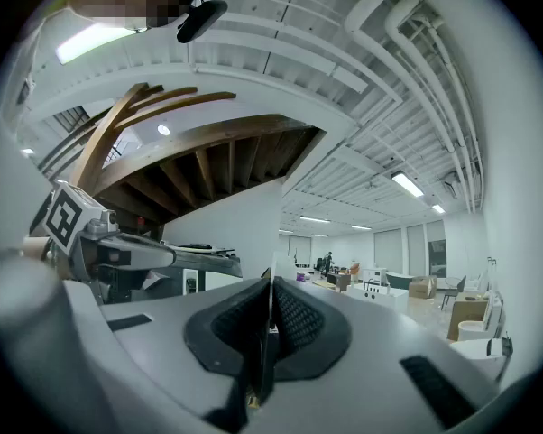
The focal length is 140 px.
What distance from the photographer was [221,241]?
1943mm

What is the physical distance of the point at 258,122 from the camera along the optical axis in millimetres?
978

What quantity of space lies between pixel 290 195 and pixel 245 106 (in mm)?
2480

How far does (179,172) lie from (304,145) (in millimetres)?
1539

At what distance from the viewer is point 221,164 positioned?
4.191 feet

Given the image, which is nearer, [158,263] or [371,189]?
[158,263]

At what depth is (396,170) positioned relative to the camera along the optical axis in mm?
1700

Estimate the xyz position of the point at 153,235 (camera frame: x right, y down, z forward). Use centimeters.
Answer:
(-170.1, 27.5, 162.0)

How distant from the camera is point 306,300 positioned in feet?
0.245

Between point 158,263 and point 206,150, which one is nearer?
point 158,263

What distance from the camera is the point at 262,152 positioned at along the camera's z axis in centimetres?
148.0

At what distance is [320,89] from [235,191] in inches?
66.99

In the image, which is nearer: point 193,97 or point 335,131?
point 193,97

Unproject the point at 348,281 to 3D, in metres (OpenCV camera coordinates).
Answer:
(2.656, 2.286, 4.105)

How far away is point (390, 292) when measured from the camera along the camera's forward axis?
7.042ft

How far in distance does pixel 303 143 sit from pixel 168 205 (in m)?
1.888

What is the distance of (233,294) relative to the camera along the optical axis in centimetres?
7.4

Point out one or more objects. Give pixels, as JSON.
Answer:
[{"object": "thin pale strip", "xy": [272, 295]}]
